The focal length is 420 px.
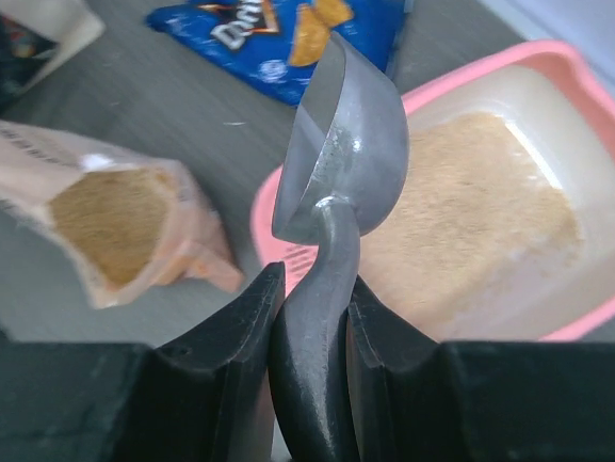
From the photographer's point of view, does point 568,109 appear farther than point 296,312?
Yes

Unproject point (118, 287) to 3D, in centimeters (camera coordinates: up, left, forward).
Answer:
(-4.9, 16.2, 36.3)

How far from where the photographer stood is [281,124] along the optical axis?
51.6 cm

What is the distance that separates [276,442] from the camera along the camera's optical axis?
1.564ft

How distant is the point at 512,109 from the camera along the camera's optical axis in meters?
0.479

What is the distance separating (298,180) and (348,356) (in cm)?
7.6

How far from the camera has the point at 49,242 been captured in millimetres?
522

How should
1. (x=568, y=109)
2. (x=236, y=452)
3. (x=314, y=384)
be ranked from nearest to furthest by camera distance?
(x=236, y=452) < (x=314, y=384) < (x=568, y=109)

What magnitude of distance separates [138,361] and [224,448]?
0.035 metres

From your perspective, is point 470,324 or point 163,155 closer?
point 470,324

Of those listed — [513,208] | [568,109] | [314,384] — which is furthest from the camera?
[513,208]

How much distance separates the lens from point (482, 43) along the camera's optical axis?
0.507 m

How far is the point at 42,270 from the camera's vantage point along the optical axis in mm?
519

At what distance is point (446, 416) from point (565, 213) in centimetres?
51.5

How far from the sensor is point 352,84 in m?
0.148

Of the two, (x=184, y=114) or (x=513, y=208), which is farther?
(x=184, y=114)

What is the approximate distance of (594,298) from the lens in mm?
394

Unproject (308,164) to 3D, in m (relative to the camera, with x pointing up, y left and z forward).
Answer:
(0.024, 0.000, 0.151)

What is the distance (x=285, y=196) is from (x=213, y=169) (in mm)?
368

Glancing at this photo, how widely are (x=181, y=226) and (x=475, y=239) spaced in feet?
1.059

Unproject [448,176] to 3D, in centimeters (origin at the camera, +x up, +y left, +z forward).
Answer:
(6.4, -16.6, 48.5)

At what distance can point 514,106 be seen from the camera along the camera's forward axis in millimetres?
475

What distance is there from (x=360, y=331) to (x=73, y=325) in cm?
52.0
